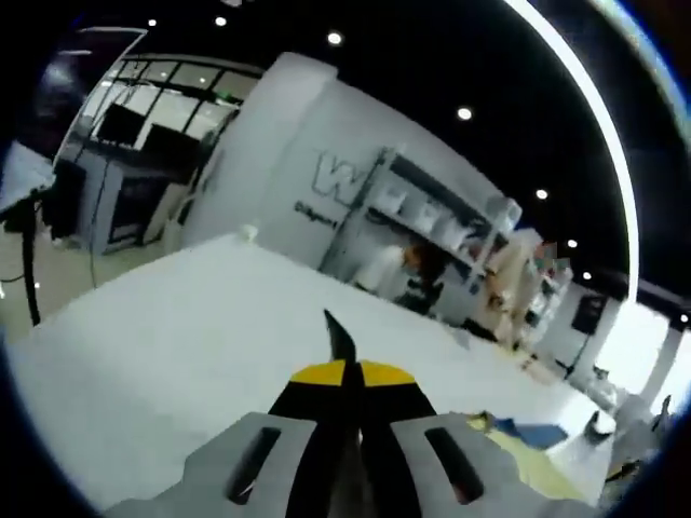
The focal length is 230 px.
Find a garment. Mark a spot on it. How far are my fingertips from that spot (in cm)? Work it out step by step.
Where the fingertips would meet: pixel (346, 347), depth ≈ 12.4 cm
Garment: pixel (378, 274), depth ≈ 144.1 cm
Forward = object depth - fingertip depth = 144.1 - 12.4 = 131.7 cm
Right of the fingertips ≈ 17.7 cm
Down from the fingertips ≈ 4.7 cm
Total distance = sqrt(forward^2 + right^2 + down^2) = sqrt(131.7^2 + 17.7^2 + 4.7^2) = 133.0 cm
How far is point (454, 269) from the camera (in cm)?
295.5
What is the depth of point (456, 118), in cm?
233.0
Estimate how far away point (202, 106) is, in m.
2.213
